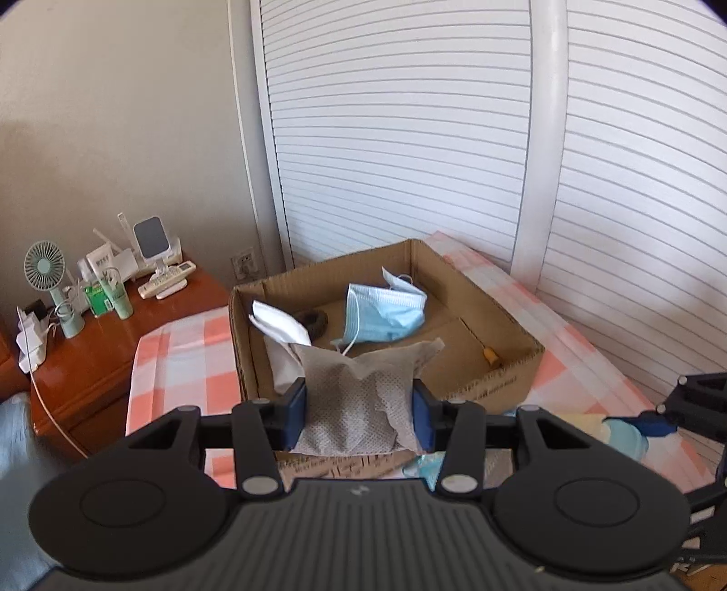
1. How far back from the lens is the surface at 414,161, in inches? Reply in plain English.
The distance from the camera to the surface at 414,161 is 23 inches.
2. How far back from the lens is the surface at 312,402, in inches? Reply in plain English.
The distance from the camera to the surface at 312,402 is 5 inches.
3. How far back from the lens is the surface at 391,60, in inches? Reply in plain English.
The distance from the camera to the surface at 391,60 is 20 inches.
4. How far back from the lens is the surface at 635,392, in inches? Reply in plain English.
The distance from the camera to the surface at 635,392 is 11 inches.
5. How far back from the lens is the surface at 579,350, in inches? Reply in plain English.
The distance from the camera to the surface at 579,350 is 14 inches.
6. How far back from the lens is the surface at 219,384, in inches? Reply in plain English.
The distance from the camera to the surface at 219,384 is 14 inches.
